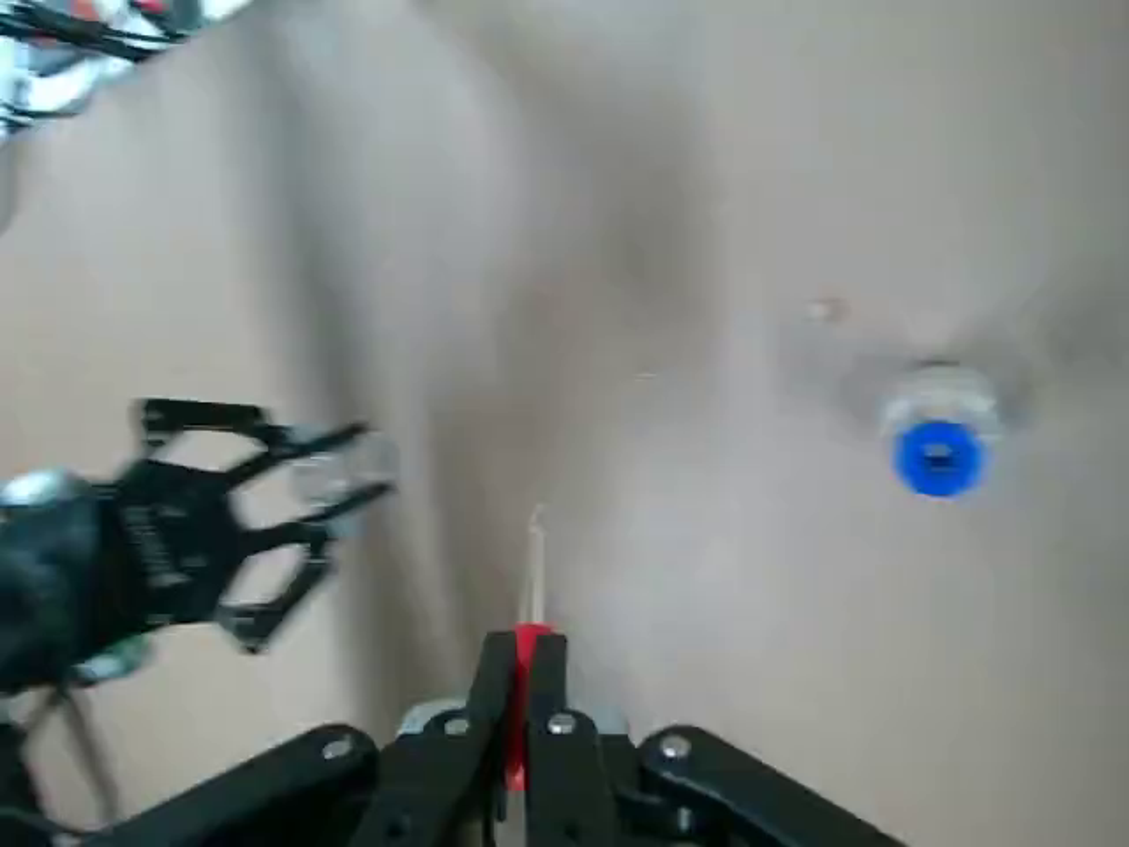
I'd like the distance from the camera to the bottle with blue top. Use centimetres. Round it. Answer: 31
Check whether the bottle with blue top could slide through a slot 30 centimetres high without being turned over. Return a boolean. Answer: true
